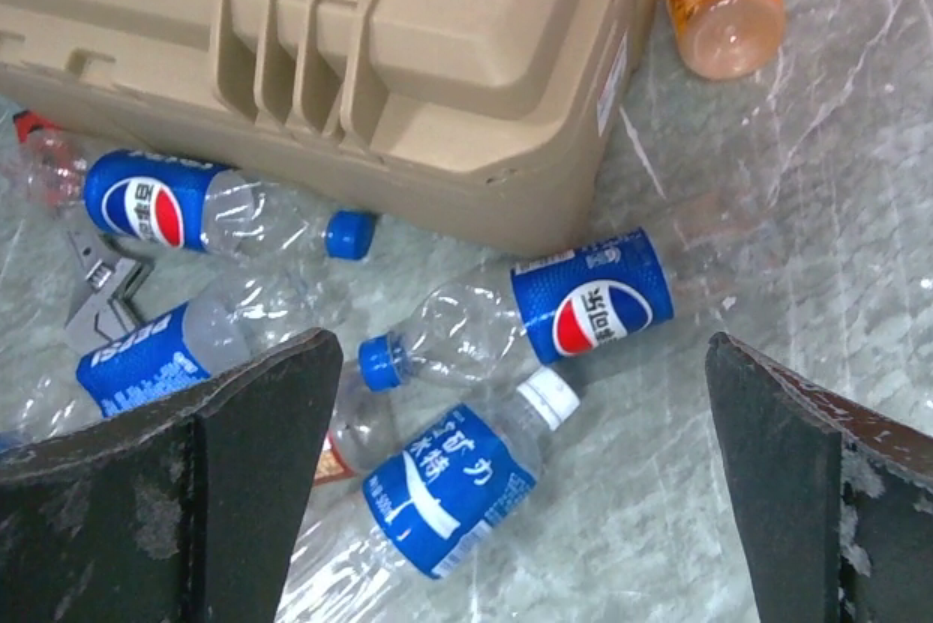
Q1. Looking from the camera, where would a wedge on the Pepsi bottle located at x=185, y=203 stop it from drifting sideways into the white cap located at x=546, y=391, left or right?
A1. right

Q2. Scanning the photo from the right edge inward, does the small orange bottle located at x=728, y=15 show up earlier than the Pepsi bottle located at x=185, y=203?
A2. yes

Q3. To centre the small orange bottle located at x=728, y=15 in the shot, which way should the camera pan, right or left?
A3. right

